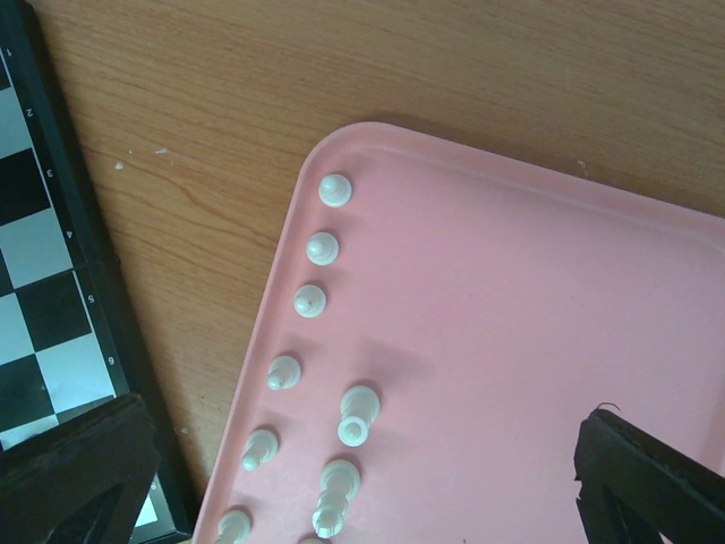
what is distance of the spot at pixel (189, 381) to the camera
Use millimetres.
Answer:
I'd estimate 227 mm.
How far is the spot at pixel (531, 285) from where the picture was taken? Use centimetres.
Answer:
Around 21.1 cm.
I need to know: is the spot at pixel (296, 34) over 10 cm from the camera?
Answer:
Yep.
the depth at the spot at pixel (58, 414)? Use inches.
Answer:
Its depth is about 8.5 in.
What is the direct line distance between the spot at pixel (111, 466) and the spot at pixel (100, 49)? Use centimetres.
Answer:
Just about 23.3 cm.
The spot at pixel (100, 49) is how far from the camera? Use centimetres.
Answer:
Roughly 23.0 cm.
